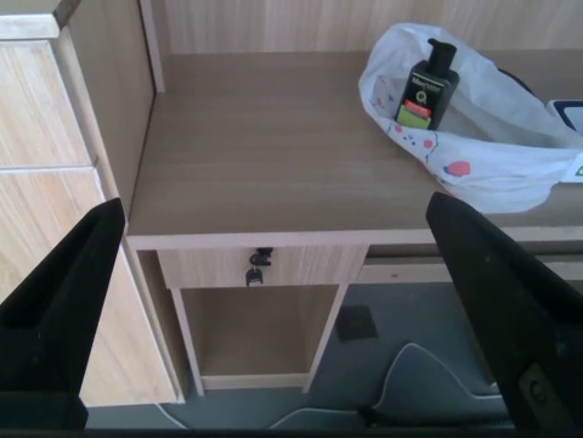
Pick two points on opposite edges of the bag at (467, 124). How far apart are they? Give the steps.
Physical span ~ 33.2 cm
Endpoints: (374, 49), (549, 190)
Span in the image = sqrt((549 - 374)**2 + (190 - 49)**2) = 225 px
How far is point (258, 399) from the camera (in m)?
1.05
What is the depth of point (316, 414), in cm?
103.3
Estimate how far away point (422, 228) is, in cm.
50.9
